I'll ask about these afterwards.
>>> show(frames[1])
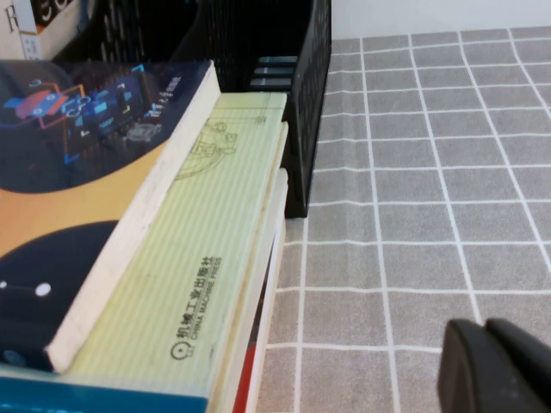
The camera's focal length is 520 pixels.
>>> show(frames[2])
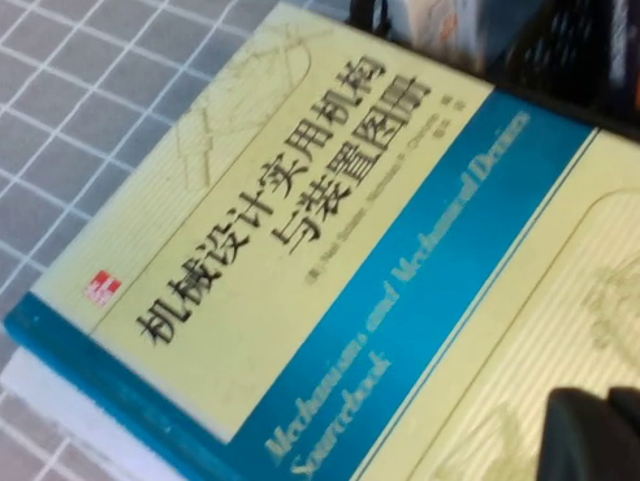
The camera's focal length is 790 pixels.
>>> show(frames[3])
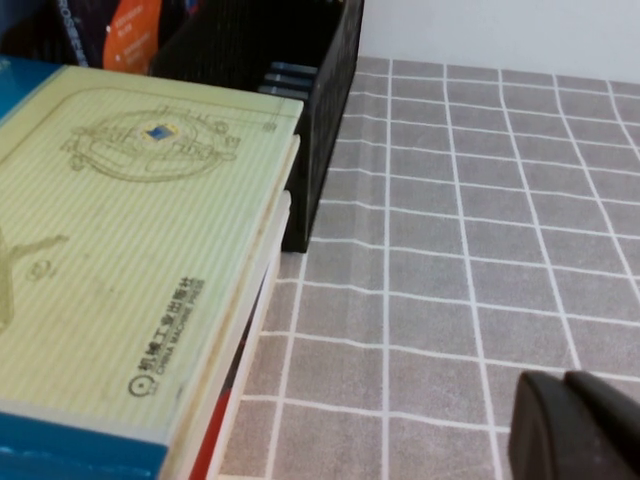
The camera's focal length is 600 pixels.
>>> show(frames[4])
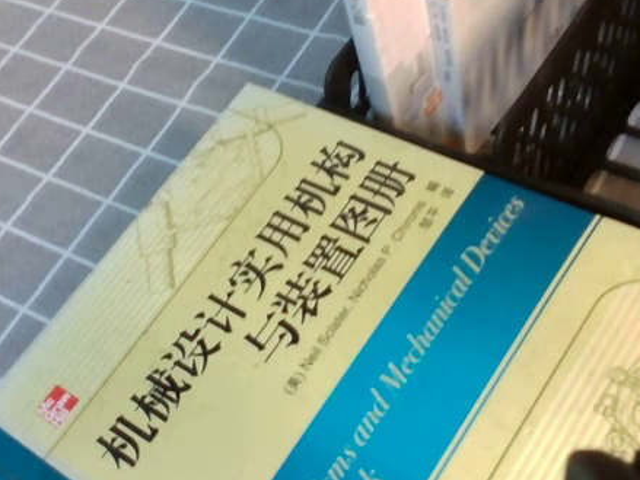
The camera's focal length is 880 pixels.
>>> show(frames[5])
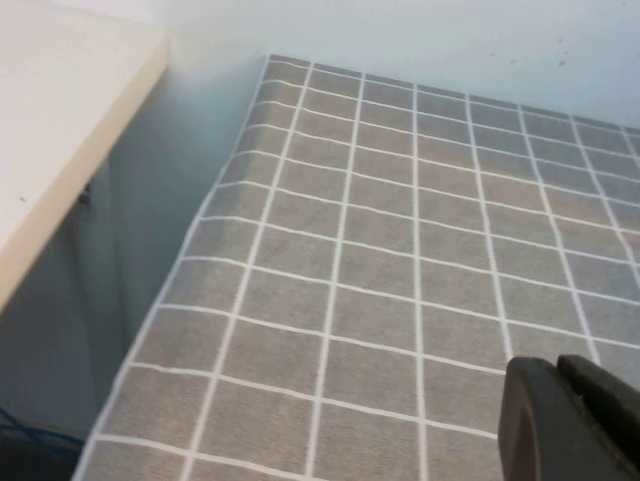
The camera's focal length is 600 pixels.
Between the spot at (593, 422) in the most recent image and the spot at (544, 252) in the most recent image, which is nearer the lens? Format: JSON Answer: {"estimate": "spot at (593, 422) in the most recent image"}
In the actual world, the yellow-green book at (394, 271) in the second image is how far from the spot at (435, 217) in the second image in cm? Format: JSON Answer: {"estimate_cm": 2.7}
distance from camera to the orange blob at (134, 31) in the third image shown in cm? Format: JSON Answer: {"estimate_cm": 37.3}
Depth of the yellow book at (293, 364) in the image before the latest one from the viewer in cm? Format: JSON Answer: {"estimate_cm": 30.6}
